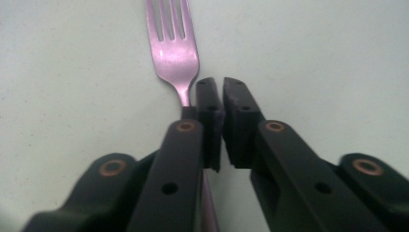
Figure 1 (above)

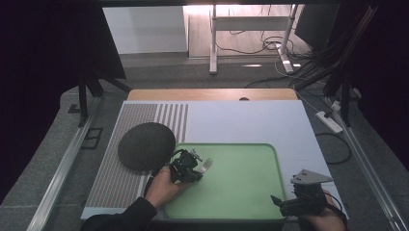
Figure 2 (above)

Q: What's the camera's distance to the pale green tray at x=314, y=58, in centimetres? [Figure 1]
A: 13.0 centimetres.
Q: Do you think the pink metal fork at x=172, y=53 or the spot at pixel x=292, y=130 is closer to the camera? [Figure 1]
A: The spot at pixel x=292, y=130.
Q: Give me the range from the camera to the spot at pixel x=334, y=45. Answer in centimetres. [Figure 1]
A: 13.3 centimetres.
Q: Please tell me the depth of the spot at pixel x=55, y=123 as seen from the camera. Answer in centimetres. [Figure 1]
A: 10.4 centimetres.
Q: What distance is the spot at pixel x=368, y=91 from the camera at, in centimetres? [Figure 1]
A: 13.4 centimetres.
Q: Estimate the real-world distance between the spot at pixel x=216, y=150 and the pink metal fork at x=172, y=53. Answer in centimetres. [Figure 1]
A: 6.0 centimetres.
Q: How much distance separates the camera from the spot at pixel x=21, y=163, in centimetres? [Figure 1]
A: 10.0 centimetres.
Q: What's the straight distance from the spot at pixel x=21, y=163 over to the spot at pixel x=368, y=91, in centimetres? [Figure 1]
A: 20.1 centimetres.
